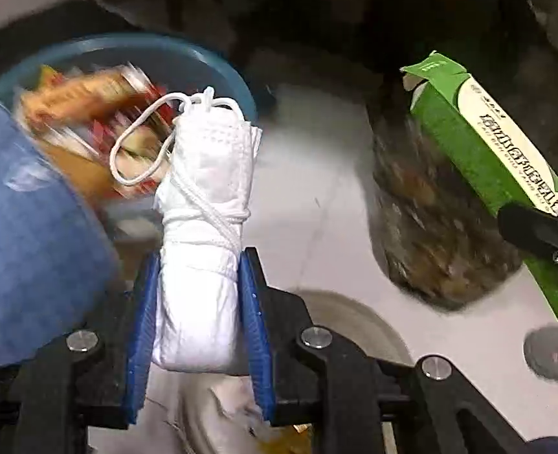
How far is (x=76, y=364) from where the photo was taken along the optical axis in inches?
2.72

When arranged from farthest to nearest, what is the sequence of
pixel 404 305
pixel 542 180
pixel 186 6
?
pixel 186 6
pixel 404 305
pixel 542 180

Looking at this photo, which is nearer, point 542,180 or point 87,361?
point 87,361

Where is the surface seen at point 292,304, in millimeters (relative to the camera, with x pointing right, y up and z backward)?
(4, -19, -99)

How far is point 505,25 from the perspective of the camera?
3.384 feet

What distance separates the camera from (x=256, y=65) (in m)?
1.212

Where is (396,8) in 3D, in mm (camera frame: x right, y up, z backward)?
(353, 580, -945)

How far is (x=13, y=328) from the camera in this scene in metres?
0.178

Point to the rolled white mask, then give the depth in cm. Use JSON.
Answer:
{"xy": [204, 232], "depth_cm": 11.5}

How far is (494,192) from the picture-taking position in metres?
0.170

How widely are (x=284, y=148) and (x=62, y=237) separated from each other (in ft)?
2.665

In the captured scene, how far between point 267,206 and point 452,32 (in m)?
0.766

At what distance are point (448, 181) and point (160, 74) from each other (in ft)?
1.662

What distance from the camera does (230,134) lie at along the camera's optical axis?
0.119 m

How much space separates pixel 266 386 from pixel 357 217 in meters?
0.838

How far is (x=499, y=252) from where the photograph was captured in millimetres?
695

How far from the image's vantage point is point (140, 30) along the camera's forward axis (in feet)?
3.769
